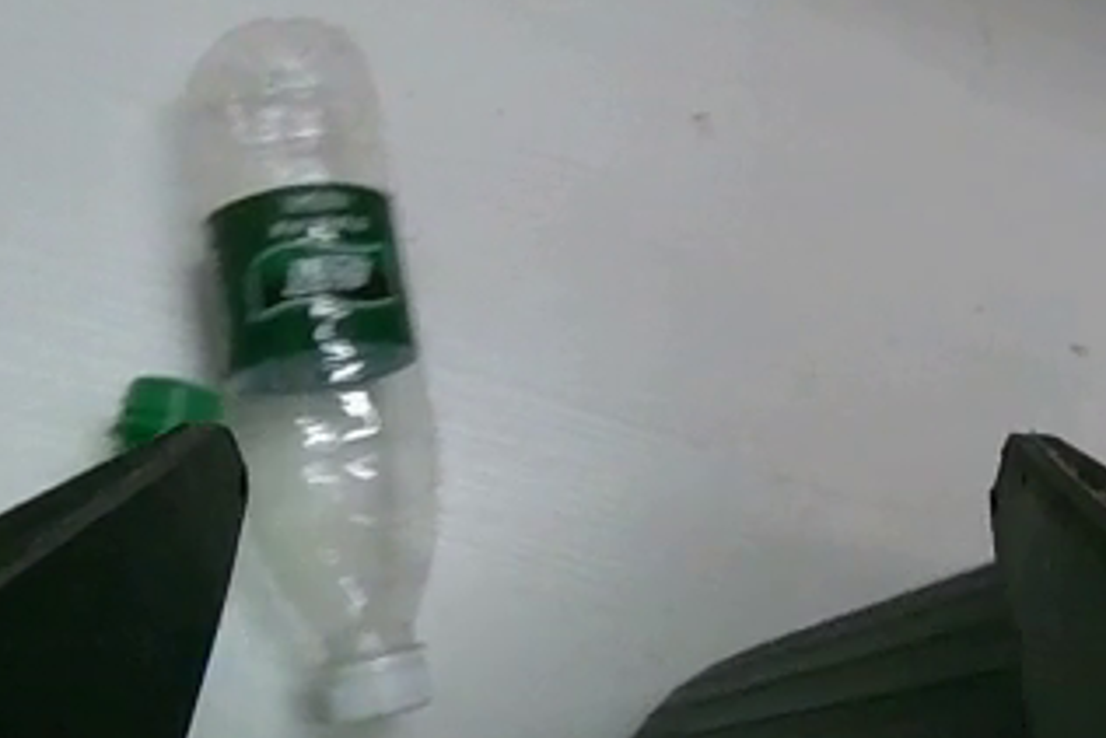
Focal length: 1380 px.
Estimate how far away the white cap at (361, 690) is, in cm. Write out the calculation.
Real size ≈ 3.5 cm
Opposite edges: (317, 700), (430, 676)
Size in pixels = √((430 - 317)² + (700 - 676)²) = 116 px
Distance = focal length × real size / size in pixels = 1380 × 3.5 / 116 = 41.6 cm
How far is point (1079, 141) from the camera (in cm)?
67.0
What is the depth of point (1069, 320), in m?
0.632
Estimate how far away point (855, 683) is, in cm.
33.8
